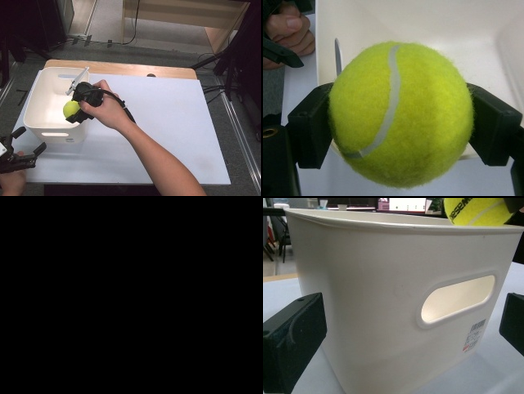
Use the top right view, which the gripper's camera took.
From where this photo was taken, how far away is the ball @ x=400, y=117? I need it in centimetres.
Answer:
6.7 cm
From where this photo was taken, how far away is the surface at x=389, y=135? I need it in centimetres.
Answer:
6.7 cm
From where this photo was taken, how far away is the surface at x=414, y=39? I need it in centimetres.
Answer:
28.7 cm
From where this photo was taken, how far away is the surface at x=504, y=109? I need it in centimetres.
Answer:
7.5 cm
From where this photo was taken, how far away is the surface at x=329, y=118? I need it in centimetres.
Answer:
8.3 cm
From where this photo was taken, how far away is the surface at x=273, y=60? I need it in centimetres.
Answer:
16.6 cm
